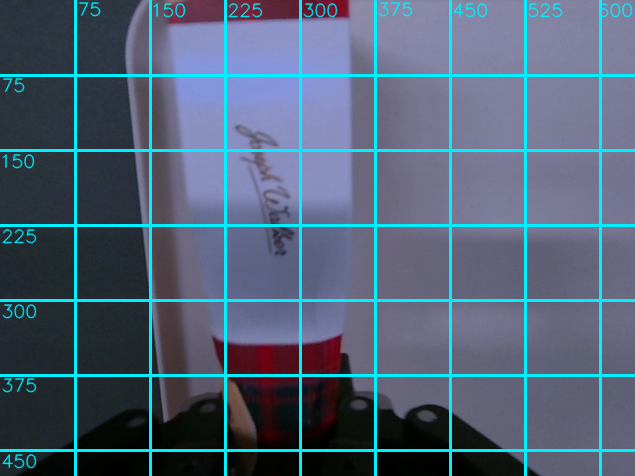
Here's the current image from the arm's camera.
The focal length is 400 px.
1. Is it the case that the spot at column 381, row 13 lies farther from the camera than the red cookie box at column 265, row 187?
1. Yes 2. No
1
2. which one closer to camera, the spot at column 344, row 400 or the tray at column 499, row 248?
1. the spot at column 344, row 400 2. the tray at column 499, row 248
1
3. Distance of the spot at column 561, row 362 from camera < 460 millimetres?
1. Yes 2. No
1
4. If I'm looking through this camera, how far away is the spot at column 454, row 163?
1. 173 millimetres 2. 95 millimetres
1
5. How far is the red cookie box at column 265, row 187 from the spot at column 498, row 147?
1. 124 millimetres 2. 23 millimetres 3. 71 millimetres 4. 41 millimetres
1
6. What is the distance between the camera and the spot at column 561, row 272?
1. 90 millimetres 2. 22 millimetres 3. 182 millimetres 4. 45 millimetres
3
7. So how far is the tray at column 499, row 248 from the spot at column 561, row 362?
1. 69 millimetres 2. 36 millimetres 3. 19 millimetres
1
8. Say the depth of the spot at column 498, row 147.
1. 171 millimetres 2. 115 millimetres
1
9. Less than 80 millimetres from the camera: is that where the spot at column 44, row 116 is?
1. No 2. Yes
1
